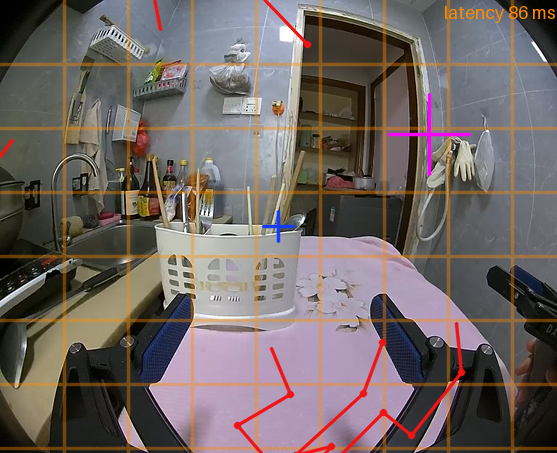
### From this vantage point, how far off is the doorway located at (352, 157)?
approximately 211.4 cm

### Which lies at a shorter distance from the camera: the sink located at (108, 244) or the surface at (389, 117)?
the sink located at (108, 244)

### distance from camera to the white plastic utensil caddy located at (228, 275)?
approximately 23.5 cm

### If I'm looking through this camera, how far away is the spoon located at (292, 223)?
approximately 26.2 cm

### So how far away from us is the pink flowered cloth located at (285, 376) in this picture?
approximately 18.6 cm

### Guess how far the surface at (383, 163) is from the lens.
approximately 166.6 cm

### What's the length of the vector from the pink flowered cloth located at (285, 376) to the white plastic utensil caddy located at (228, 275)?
approximately 12.9 cm

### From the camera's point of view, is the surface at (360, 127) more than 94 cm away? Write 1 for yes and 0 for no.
1

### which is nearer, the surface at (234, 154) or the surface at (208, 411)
the surface at (208, 411)

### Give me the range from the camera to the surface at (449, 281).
approximately 78.5 cm

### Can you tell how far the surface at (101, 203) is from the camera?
approximately 59.6 cm

